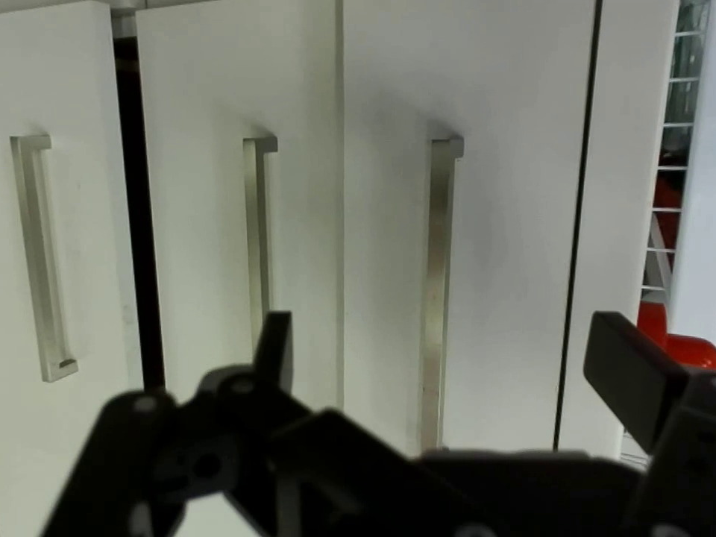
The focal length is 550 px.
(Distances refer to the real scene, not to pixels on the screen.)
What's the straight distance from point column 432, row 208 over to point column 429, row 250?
~2.8 cm.
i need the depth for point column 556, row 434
~37.9 cm.
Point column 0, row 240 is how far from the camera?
~60.3 cm.
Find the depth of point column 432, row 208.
~35.4 cm.
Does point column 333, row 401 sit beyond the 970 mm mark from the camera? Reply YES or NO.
NO.
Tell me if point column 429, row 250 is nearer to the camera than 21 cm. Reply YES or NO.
NO.
